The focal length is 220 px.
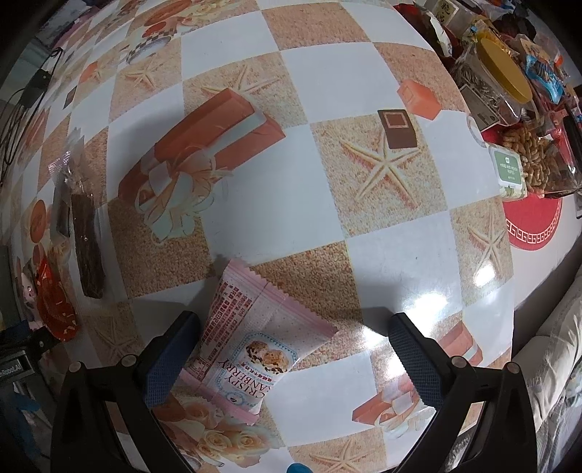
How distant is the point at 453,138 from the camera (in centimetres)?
13.4

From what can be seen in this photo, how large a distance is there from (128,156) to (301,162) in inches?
5.35

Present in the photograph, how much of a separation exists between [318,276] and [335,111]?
0.11 meters

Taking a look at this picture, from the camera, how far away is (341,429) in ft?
0.48

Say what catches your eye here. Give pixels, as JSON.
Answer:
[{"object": "pink cranberry packet", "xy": [255, 338]}]

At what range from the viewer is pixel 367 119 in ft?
0.44

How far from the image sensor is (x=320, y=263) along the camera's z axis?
13.8 cm

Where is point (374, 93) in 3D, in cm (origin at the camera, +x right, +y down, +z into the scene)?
(6.2, -11.6, 13.1)

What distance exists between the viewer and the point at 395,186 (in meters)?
0.14

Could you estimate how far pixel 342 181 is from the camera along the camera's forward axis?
0.14m

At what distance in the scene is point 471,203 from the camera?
137mm

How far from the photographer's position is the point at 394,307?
5.53 inches

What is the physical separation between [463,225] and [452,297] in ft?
0.19

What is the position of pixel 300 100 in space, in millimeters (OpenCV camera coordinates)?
(5, -102, 131)

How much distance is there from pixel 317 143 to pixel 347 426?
0.23 m
